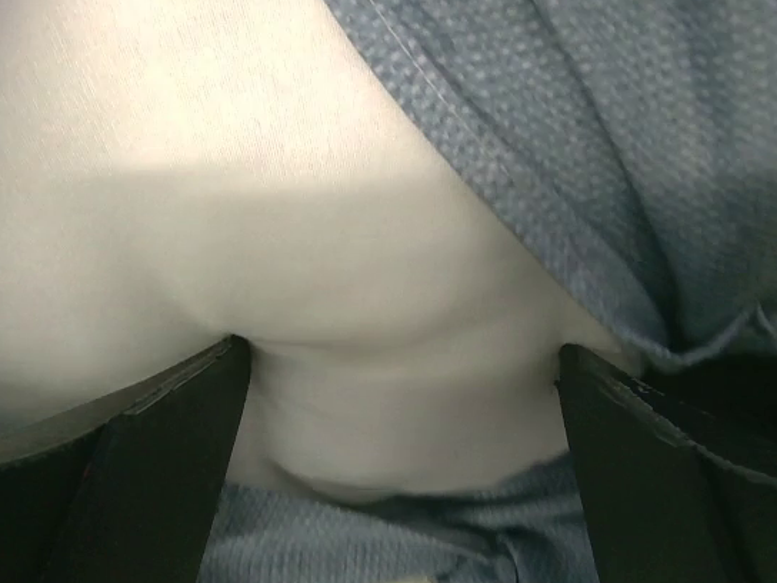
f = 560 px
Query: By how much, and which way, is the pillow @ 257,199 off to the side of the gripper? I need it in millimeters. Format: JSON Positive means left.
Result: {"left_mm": 30}
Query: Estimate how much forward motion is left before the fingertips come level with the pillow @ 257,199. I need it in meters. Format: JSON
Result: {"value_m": 0.009}
